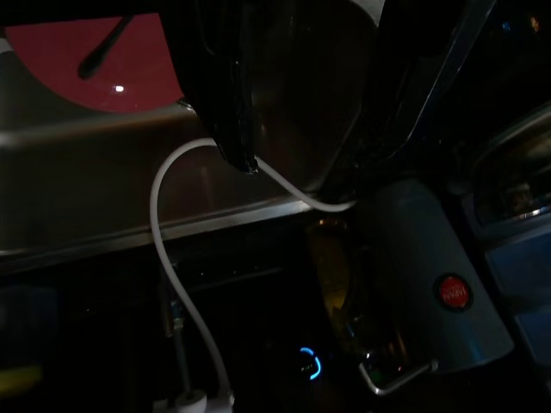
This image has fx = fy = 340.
camera range to pixel (41, 40) ... 13.8 in
pixel (145, 80) ↔ pixel (153, 85) distance ... 0.5 in
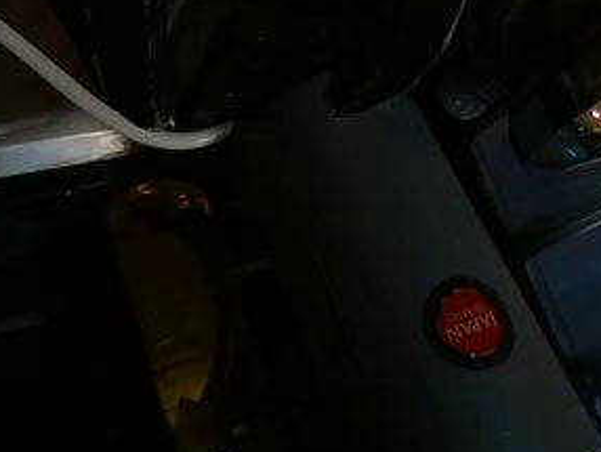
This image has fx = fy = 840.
camera range to pixel (217, 406) ... 21.0 in
pixel (295, 198) ↔ pixel (417, 188) distance ... 2.6 in
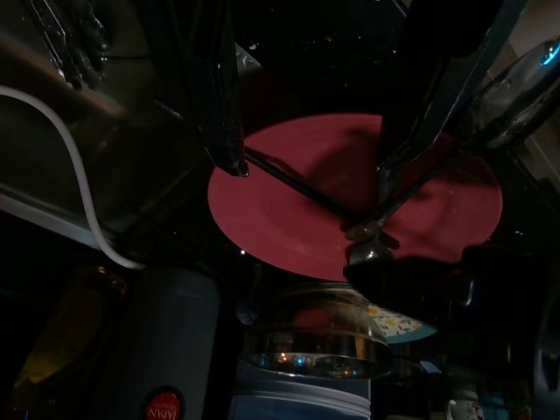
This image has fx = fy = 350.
camera range to pixel (501, 158) ... 9.0 in
pixel (345, 122) ↔ pixel (397, 157) distance ... 4.5 in
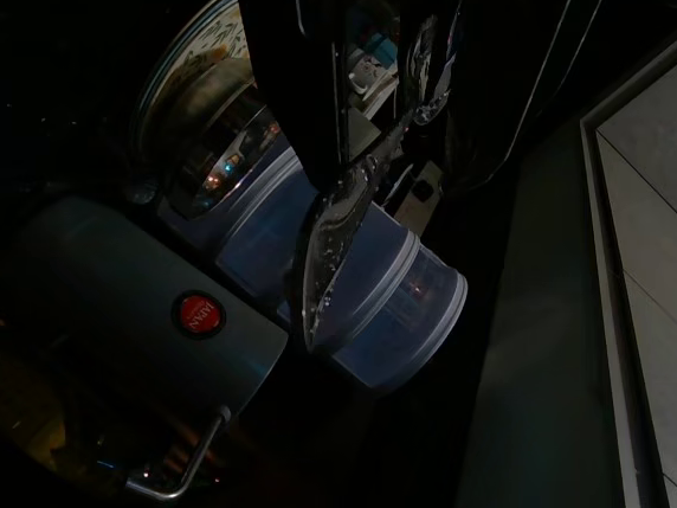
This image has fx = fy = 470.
camera range to pixel (200, 137) ... 15.1 in
pixel (150, 89) ↔ pixel (268, 160) distance ... 8.8 in
